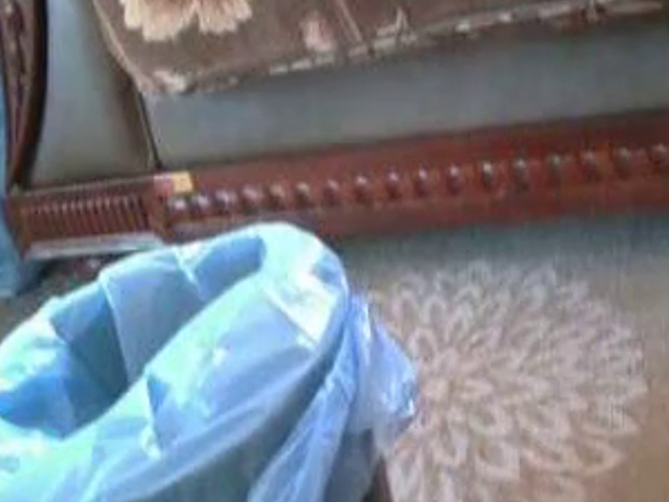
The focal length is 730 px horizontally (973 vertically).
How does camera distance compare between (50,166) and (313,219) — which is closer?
(313,219)

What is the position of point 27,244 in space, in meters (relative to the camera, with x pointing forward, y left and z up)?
(1.147, 0.438, 0.004)

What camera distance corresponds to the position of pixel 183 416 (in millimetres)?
350

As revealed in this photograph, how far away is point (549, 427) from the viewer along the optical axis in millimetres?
696

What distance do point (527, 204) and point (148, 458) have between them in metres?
0.596

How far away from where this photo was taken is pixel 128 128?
3.359 ft

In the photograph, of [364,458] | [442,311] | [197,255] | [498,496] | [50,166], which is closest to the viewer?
[364,458]

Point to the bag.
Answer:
[137, 433]

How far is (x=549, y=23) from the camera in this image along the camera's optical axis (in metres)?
0.693

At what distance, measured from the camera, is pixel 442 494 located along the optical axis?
0.670 metres

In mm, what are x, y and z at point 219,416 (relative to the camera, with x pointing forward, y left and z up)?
(344, 52, -57)

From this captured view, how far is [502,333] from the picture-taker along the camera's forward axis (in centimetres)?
83.9

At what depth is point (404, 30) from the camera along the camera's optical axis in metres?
0.747

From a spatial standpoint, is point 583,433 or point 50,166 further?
point 50,166

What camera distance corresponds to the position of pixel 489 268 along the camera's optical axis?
37.52 inches

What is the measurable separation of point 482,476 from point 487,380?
12.4cm

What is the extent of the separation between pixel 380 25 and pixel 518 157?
7.86 inches

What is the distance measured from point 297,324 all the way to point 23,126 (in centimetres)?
82.4
